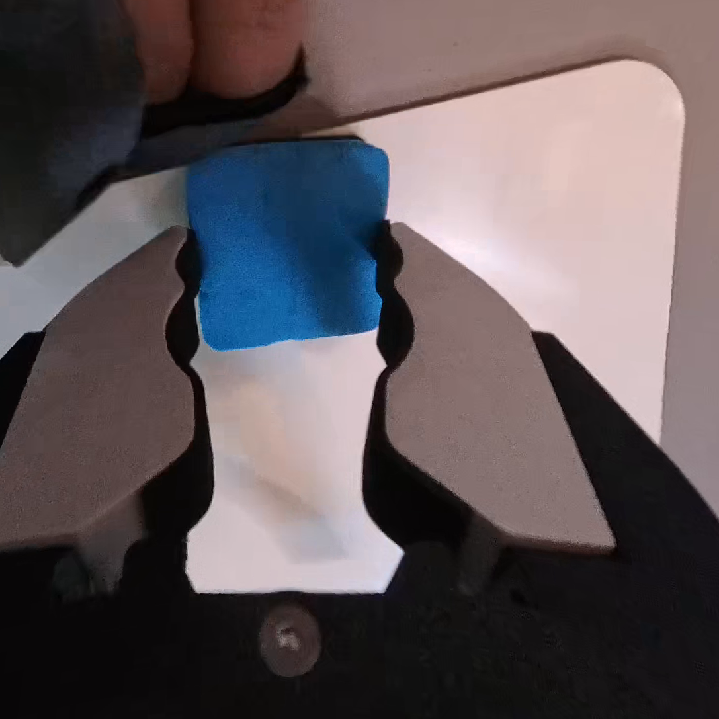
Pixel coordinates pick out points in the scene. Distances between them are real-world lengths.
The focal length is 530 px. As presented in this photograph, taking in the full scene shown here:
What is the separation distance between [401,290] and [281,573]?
0.158 meters

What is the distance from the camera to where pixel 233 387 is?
17.4 cm

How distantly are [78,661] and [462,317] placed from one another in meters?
0.074

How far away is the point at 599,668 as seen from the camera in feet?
0.186

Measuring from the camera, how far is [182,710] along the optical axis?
50 millimetres

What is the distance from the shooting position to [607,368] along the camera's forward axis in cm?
20.2

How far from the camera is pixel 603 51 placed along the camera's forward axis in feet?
0.466

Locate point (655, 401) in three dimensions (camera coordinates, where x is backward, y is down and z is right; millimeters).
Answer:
(-214, 11, 104)

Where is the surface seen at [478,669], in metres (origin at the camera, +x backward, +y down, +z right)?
(-0.055, 0.026, 0.010)

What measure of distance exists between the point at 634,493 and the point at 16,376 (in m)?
0.088

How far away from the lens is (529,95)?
0.143m

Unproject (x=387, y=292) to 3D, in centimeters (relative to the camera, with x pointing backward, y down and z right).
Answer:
(-10.4, -1.4, 0.5)

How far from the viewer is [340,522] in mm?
216

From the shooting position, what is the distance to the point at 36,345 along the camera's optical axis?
8.4cm

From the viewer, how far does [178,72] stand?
2.66 inches
